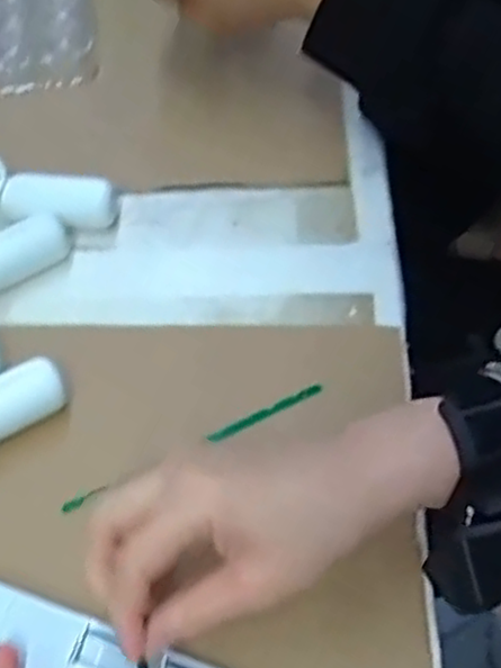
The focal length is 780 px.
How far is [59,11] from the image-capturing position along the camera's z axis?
1.982 feet

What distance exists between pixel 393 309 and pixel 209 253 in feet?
0.364

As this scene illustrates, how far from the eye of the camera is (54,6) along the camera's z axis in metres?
0.609

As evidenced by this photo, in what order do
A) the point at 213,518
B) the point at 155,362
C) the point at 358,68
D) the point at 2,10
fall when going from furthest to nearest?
the point at 2,10
the point at 358,68
the point at 155,362
the point at 213,518

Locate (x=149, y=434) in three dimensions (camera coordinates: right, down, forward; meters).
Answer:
(-0.056, 0.056, 0.425)

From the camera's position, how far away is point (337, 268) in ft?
1.538

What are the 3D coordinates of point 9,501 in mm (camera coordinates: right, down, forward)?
(-124, 86, 386)

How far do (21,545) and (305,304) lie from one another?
0.206 metres

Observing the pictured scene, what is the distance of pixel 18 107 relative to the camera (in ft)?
1.849

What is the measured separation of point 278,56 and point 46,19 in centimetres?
18.6

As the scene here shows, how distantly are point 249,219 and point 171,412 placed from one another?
134 mm

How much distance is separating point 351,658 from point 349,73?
34.7 cm

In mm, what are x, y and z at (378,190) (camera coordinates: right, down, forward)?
(76, -85, 503)

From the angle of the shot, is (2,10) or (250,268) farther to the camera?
(2,10)

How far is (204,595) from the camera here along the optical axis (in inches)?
11.58

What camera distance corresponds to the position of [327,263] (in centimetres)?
47.0

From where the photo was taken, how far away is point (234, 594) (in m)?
0.291

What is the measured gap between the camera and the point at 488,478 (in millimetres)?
324

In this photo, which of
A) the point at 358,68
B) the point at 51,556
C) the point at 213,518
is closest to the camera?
the point at 213,518

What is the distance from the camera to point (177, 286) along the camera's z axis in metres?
0.460

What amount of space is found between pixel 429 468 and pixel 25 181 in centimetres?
29.8

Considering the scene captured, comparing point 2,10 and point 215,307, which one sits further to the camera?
point 2,10
